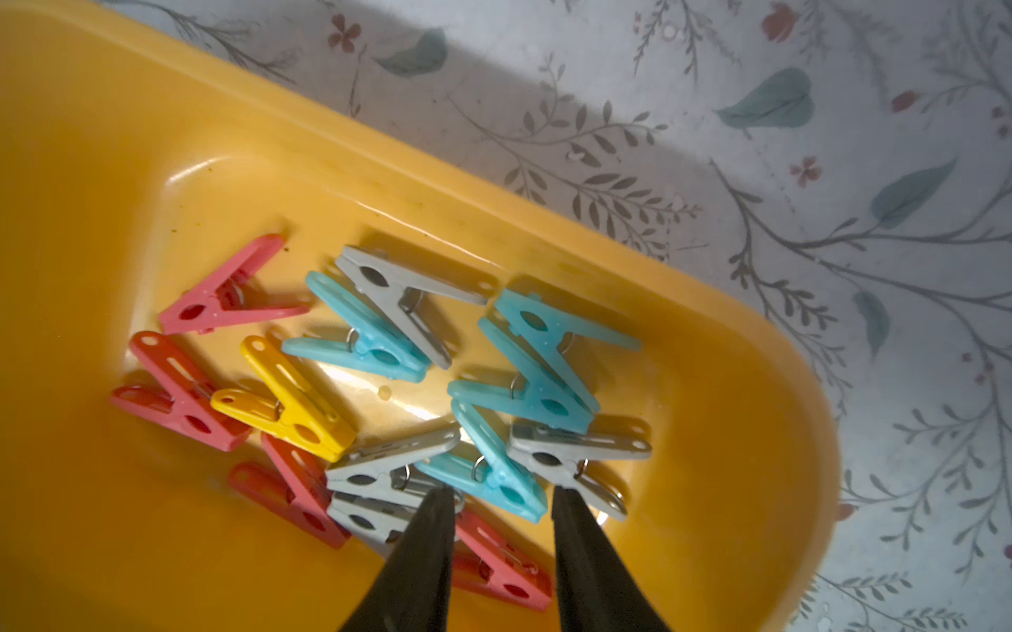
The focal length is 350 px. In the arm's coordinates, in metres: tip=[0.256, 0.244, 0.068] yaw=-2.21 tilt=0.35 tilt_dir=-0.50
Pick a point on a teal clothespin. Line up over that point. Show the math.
Teal clothespin: pixel (493, 476)
Spot straight below the gripper: (509, 431)
Error right in the picture ≈ -0.006 m
Error up in the picture ≈ -0.017 m
Picture right, in the arm's axes = (cos(yaw), sin(yaw)) = (cos(-2.21), sin(-2.21)) = (-0.597, -0.803)
Picture up, in the arm's axes = (-sin(yaw), cos(yaw)) = (0.803, -0.597)
Move = error right × picture right + error up × picture up = -0.006 × (-0.597, -0.803) + (-0.017) × (0.803, -0.597) = (-0.010, 0.015) m
New position = tip + move = (0.256, 0.244) + (-0.010, 0.015) = (0.246, 0.259) m
Length of the move = √((-0.010)² + 0.015²) = 0.018 m
Lined up before moving (within 0.02 m)? 0.018 < 0.02, so yes
